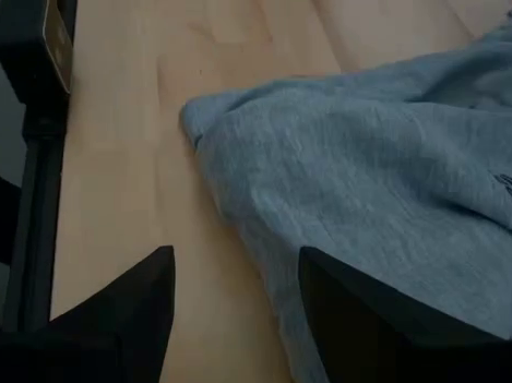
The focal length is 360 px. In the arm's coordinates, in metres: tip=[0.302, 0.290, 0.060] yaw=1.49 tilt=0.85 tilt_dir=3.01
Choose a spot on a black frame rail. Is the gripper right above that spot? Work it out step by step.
Black frame rail: at (33, 174)
Spot straight below the gripper: (217, 303)
Error right in the image: about -0.100 m
Error up in the image: about 0.067 m
Image right, in the arm's axes = (cos(yaw), sin(yaw)) = (cos(1.49), sin(1.49)) = (0.081, 0.997)
Image up, in the arm's axes = (-sin(yaw), cos(yaw)) = (-0.997, 0.081)
Move = error right * image right + error up * image up = -0.100 * (0.081, 0.997) + 0.067 * (-0.997, 0.081) = (-0.075, -0.094) m
Goal = tip + move = (0.302, 0.290) + (-0.075, -0.094) = (0.227, 0.196) m
Length of the move = sqrt((-0.075)^2 + (-0.094)^2) = 0.120 m
Lined up (within 0.02 m)? 0.120 >= 0.02, so no
